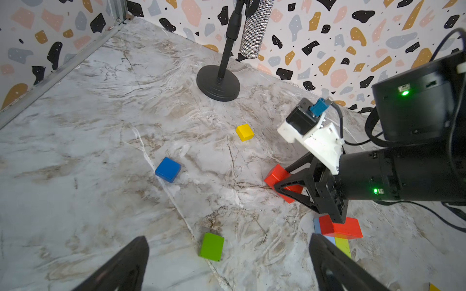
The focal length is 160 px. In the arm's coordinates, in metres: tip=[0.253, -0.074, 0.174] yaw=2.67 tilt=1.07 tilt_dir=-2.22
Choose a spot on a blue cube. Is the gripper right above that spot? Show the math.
Blue cube: at (169, 168)
Where the gripper would land: (191, 260)
Offset right in the image: about -0.052 m
Offset up in the image: about 0.119 m
Image right, in the arm's axes = (cos(yaw), sin(yaw)) = (cos(2.67), sin(2.67)) = (-0.891, 0.454)
Image up, in the arm's axes = (-sin(yaw), cos(yaw)) = (-0.454, -0.891)
Move = offset right * image right + offset up * image up = -0.052 * (-0.891, 0.454) + 0.119 * (-0.454, -0.891) = (-0.008, -0.130) m
Goal = tip + move = (0.253, -0.074) + (-0.008, -0.130) = (0.245, -0.204) m
Length of the move = sqrt((-0.008)^2 + (-0.130)^2) = 0.130 m
Lined up (within 0.02 m)? 0.130 >= 0.02, so no
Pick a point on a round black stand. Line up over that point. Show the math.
Round black stand: at (219, 89)
Where the gripper would land: (191, 260)
Offset right in the image: about 0.023 m
Offset up in the image: about 0.329 m
Image right, in the arm's axes = (cos(yaw), sin(yaw)) = (cos(2.67), sin(2.67)) = (-0.891, 0.454)
Image up, in the arm's axes = (-sin(yaw), cos(yaw)) = (-0.454, -0.891)
Move = offset right * image right + offset up * image up = 0.023 * (-0.891, 0.454) + 0.329 * (-0.454, -0.891) = (-0.170, -0.283) m
Goal = tip + move = (0.253, -0.074) + (-0.170, -0.283) = (0.083, -0.357) m
Length of the move = sqrt((-0.170)^2 + (-0.283)^2) = 0.330 m
Already lined up (within 0.02 m)? 0.330 >= 0.02, so no
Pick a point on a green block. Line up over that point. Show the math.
Green block: at (212, 244)
Where the gripper would land: (191, 260)
Offset right in the image: about 0.027 m
Offset up in the image: about 0.018 m
Image right, in the arm's axes = (cos(yaw), sin(yaw)) = (cos(2.67), sin(2.67)) = (-0.891, 0.454)
Image up, in the arm's axes = (-sin(yaw), cos(yaw)) = (-0.454, -0.891)
Move = offset right * image right + offset up * image up = 0.027 * (-0.891, 0.454) + 0.018 * (-0.454, -0.891) = (-0.032, -0.004) m
Goal = tip + move = (0.253, -0.074) + (-0.032, -0.004) = (0.221, -0.078) m
Length of the move = sqrt((-0.032)^2 + (-0.004)^2) = 0.032 m
Already lined up (within 0.02 m)? 0.032 >= 0.02, so no
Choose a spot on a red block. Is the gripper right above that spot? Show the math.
Red block: at (348, 230)
Where the gripper would land: (191, 260)
Offset right in the image: about 0.253 m
Offset up in the image: about 0.039 m
Image right, in the arm's axes = (cos(yaw), sin(yaw)) = (cos(2.67), sin(2.67)) = (-0.891, 0.454)
Image up, in the arm's axes = (-sin(yaw), cos(yaw)) = (-0.454, -0.891)
Move = offset right * image right + offset up * image up = 0.253 * (-0.891, 0.454) + 0.039 * (-0.454, -0.891) = (-0.243, 0.080) m
Goal = tip + move = (0.253, -0.074) + (-0.243, 0.080) = (0.010, 0.006) m
Length of the move = sqrt((-0.243)^2 + 0.080^2) = 0.256 m
Lined up (within 0.02 m)? 0.256 >= 0.02, so no
